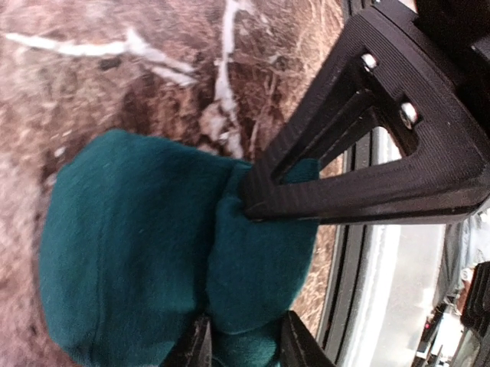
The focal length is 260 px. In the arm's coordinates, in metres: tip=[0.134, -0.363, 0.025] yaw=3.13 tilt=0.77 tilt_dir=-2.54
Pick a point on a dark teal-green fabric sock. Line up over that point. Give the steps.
Dark teal-green fabric sock: pixel (150, 246)
Spot straight below the gripper: (244, 321)
Gap right in the image ~ -0.029 m
Gap up in the image ~ 0.033 m
Image right, in the arm's axes = (cos(yaw), sin(yaw)) = (cos(3.13), sin(3.13)) = (-1.000, 0.012)
Image up, in the arm's axes = (-sin(yaw), cos(yaw)) = (-0.012, -1.000)
Move = gap right * image right + gap up * image up = -0.029 * (-1.000, 0.012) + 0.033 * (-0.012, -1.000) = (0.029, -0.033) m
Target = tip + move = (0.134, -0.363) + (0.029, -0.033) = (0.163, -0.396) m
Distance to move = sqrt(0.029**2 + (-0.033)**2) = 0.044 m
Lined up before moving (within 0.02 m)? 0.044 >= 0.02, so no
